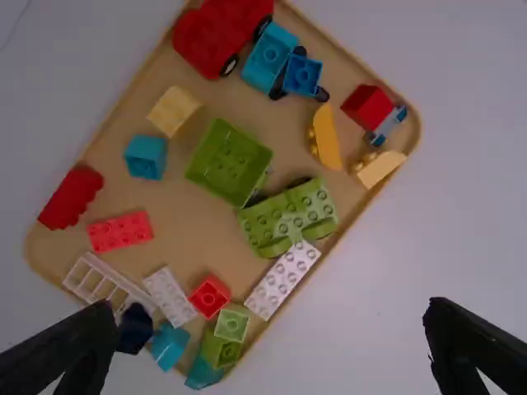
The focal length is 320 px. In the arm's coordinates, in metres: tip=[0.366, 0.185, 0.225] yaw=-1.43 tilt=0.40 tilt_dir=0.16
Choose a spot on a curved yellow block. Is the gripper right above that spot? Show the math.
Curved yellow block: pixel (325, 141)
Spot straight below the gripper: (273, 221)
Offset right in the picture ≈ 0.049 m
Offset up in the picture ≈ 0.077 m
Picture right, in the arm's axes = (cos(yaw), sin(yaw)) = (cos(-1.43), sin(-1.43)) = (0.140, -0.990)
Picture up, in the arm's axes = (-sin(yaw), cos(yaw)) = (0.990, 0.140)
Move = offset right * picture right + offset up * picture up = 0.049 * (0.140, -0.990) + 0.077 * (0.990, 0.140) = (0.083, -0.038) m
Target = tip + move = (0.366, 0.185) + (0.083, -0.038) = (0.449, 0.147) m
Length of the move = sqrt(0.083^2 + (-0.038)^2) = 0.091 m
Lined up (within 0.02 m)? 0.091 >= 0.02, so no
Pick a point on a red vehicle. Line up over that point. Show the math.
Red vehicle: pixel (216, 36)
Spot straight below the gripper: (273, 221)
Offset right in the picture ≈ -0.052 m
Offset up in the picture ≈ 0.174 m
Picture right, in the arm's axes = (cos(yaw), sin(yaw)) = (cos(-1.43), sin(-1.43)) = (0.140, -0.990)
Picture up, in the arm's axes = (-sin(yaw), cos(yaw)) = (0.990, 0.140)
Move = offset right * picture right + offset up * picture up = -0.052 * (0.140, -0.990) + 0.174 * (0.990, 0.140) = (0.165, 0.076) m
Target = tip + move = (0.366, 0.185) + (0.165, 0.076) = (0.531, 0.261) m
Length of the move = sqrt(0.165^2 + 0.076^2) = 0.182 m
Lined up to begin with (within 0.02 m)? 0.182 >= 0.02, so no
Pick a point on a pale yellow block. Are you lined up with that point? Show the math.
Pale yellow block: pixel (173, 110)
Spot straight below the gripper: (273, 221)
Offset right in the picture ≈ -0.098 m
Offset up in the picture ≈ 0.110 m
Picture right, in the arm's axes = (cos(yaw), sin(yaw)) = (cos(-1.43), sin(-1.43)) = (0.140, -0.990)
Picture up, in the arm's axes = (-sin(yaw), cos(yaw)) = (0.990, 0.140)
Move = offset right * picture right + offset up * picture up = -0.098 * (0.140, -0.990) + 0.110 * (0.990, 0.140) = (0.095, 0.112) m
Target = tip + move = (0.366, 0.185) + (0.095, 0.112) = (0.461, 0.297) m
Length of the move = sqrt(0.095^2 + 0.112^2) = 0.147 m
Lined up (within 0.02 m)? 0.147 >= 0.02, so no
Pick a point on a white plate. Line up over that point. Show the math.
White plate: pixel (282, 277)
Spot straight below the gripper: (273, 221)
Offset right in the picture ≈ 0.008 m
Offset up in the picture ≈ -0.063 m
Picture right, in the arm's axes = (cos(yaw), sin(yaw)) = (cos(-1.43), sin(-1.43)) = (0.140, -0.990)
Picture up, in the arm's axes = (-sin(yaw), cos(yaw)) = (0.990, 0.140)
Move = offset right * picture right + offset up * picture up = 0.008 * (0.140, -0.990) + (-0.063) * (0.990, 0.140) = (-0.061, -0.017) m
Target = tip + move = (0.366, 0.185) + (-0.061, -0.017) = (0.305, 0.168) m
Length of the move = sqrt((-0.061)^2 + (-0.017)^2) = 0.063 m
Lined up to begin with (within 0.02 m)? 0.063 >= 0.02, so no
